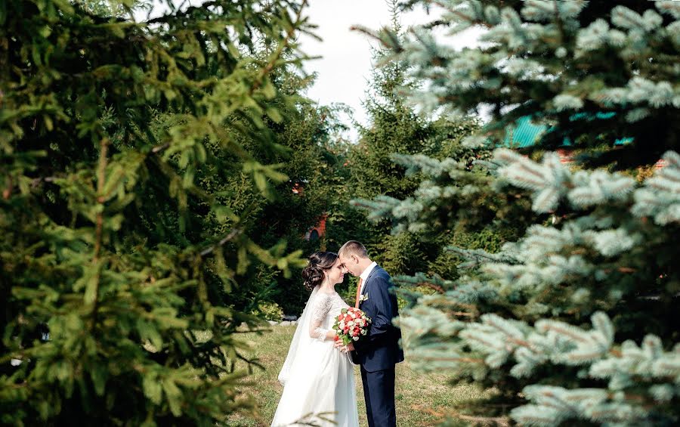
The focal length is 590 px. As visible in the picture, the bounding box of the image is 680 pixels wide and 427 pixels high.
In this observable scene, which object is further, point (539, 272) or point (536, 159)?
point (536, 159)

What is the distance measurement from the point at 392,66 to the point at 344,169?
217 inches

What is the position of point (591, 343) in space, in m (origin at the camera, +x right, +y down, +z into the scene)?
(1.04, 0.54, 2.45)

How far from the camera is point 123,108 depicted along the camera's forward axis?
3.49 m

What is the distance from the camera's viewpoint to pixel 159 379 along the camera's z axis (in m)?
2.77

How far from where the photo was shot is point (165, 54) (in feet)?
11.0

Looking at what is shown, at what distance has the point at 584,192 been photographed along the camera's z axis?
2520 mm

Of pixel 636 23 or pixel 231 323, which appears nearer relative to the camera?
pixel 636 23

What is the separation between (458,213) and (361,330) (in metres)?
3.02

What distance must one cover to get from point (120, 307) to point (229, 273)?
77cm

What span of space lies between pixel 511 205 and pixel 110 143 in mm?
2393

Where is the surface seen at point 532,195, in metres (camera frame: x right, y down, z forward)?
(0.96, -0.09, 2.97)

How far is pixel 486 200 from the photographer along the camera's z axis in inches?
141

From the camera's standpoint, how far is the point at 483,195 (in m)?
3.59

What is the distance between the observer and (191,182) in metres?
3.10

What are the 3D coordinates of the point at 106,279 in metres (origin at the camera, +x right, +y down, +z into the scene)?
(-1.04, 0.29, 2.63)

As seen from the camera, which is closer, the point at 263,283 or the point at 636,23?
the point at 636,23

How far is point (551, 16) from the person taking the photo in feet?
9.62

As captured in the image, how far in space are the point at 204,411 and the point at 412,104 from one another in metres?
2.00

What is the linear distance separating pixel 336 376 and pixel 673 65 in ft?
16.7

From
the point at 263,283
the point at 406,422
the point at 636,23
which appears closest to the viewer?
the point at 636,23

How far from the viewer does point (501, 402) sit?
125 inches

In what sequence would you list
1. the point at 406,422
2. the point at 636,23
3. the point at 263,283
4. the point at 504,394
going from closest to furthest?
the point at 636,23 < the point at 504,394 < the point at 406,422 < the point at 263,283
